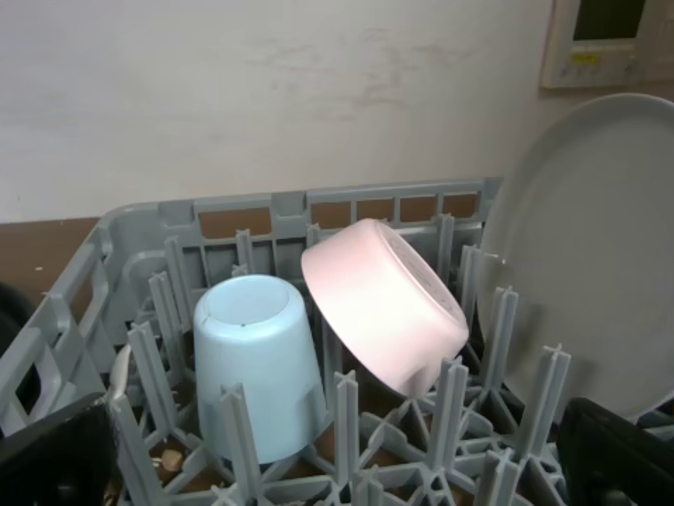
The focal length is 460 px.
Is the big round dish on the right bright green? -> No, it's grey.
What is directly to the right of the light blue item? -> A pink bowl is next to it on the right.
Relative to the cup at <260, 367>, how far back does the spot at <91, 169> sit? -> Depth difference is 355 mm.
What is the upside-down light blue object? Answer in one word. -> Cup
Is the spot at <172, 460> less than 200 mm away from where the picture was taken? -> Nope
which one closer to camera, the spot at <308, 141> or the spot at <534, 336>? -> The spot at <534, 336>, by the look of it.
